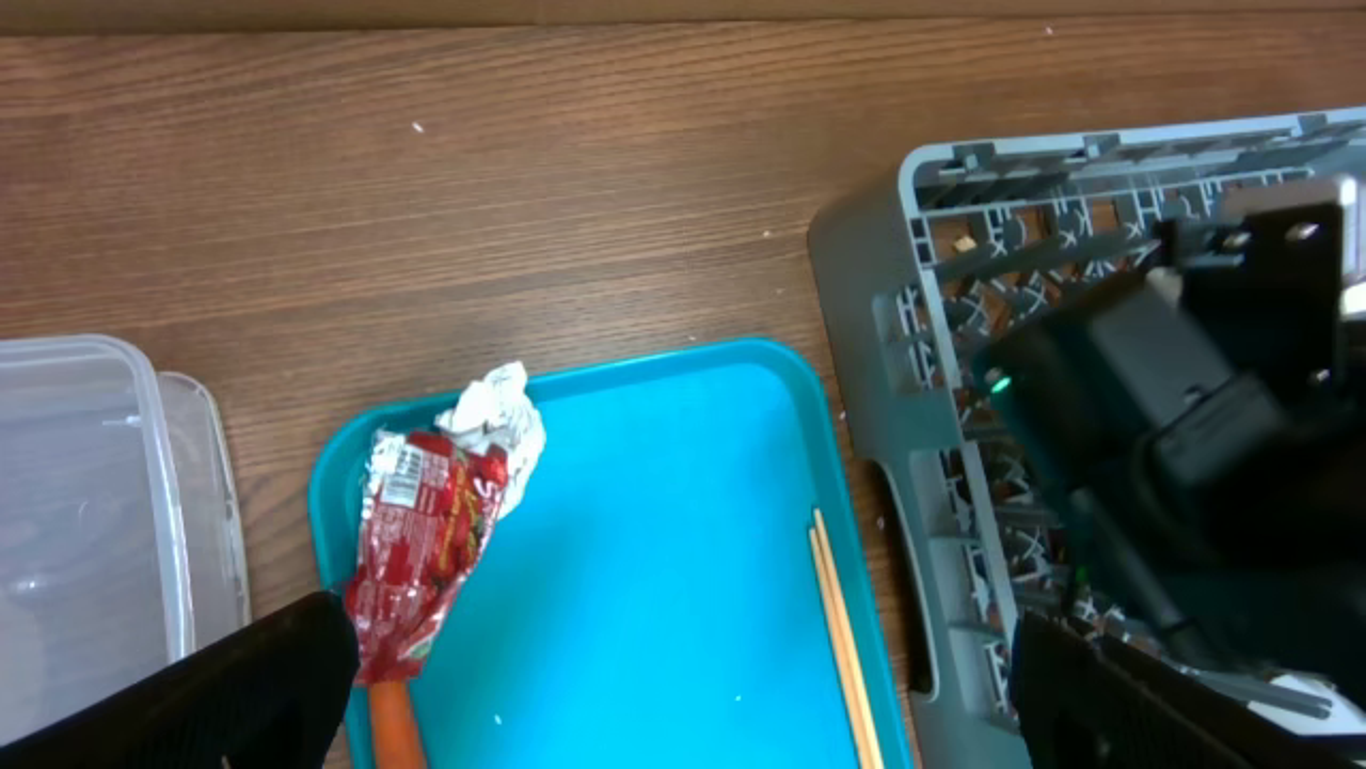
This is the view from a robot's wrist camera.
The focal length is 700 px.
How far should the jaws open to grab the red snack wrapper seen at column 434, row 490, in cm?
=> 5.7 cm.
